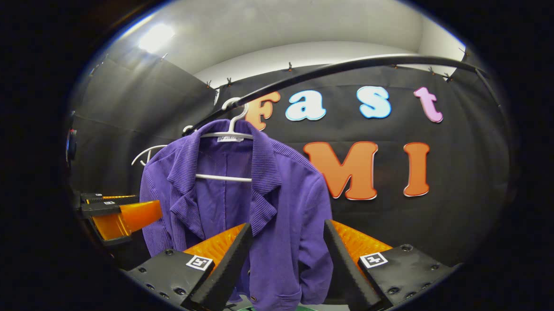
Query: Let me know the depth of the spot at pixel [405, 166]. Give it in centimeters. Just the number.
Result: 54.5
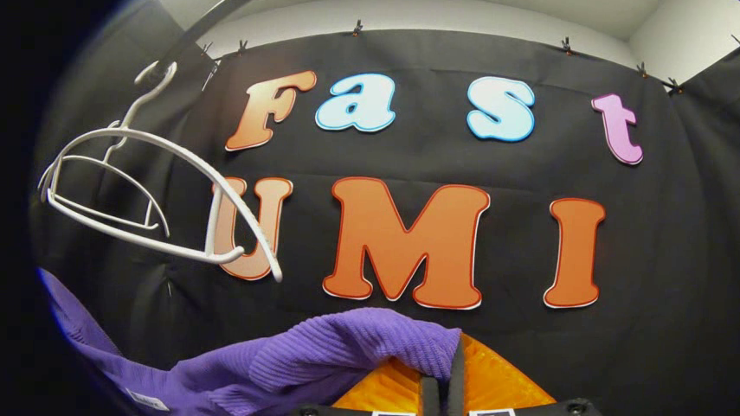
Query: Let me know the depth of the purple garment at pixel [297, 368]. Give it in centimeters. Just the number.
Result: 10.8
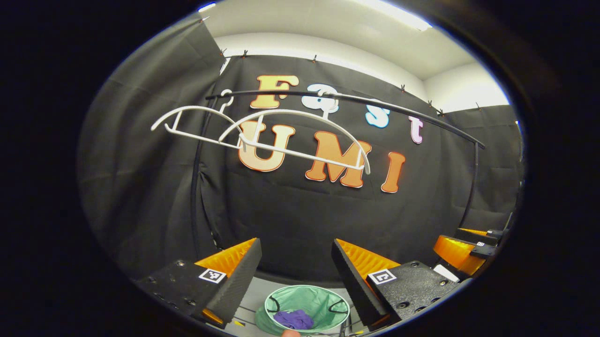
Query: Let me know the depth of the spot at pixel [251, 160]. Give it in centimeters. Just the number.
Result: 80.0
